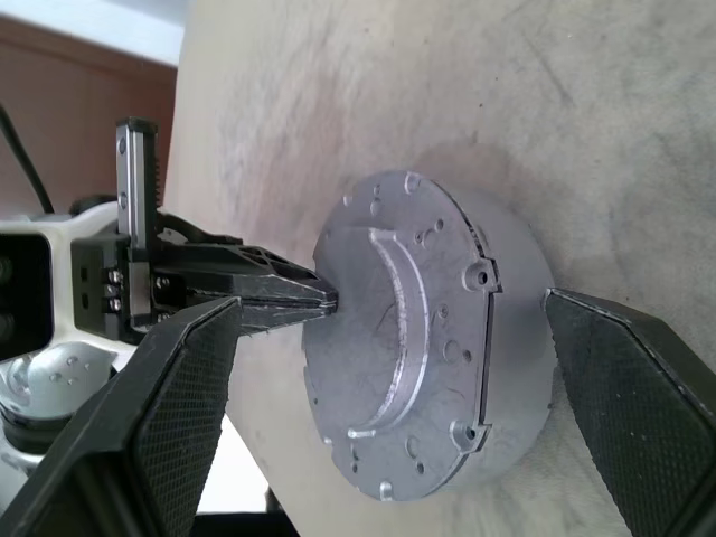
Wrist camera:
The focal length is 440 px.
Find out if point (x=341, y=250) is farther than 240 millimetres from the camera
Answer: no
Find out if the lid located at (x=391, y=369) is farther than 60 millimetres from the camera
Answer: yes
Find out if point (x=43, y=224) is farther than 80 millimetres from the camera
Answer: yes
Find out if point (x=74, y=364) is farther than 400 millimetres from the camera
Answer: no
Find out if point (x=342, y=220) is farther than 100 millimetres from the camera
Answer: yes
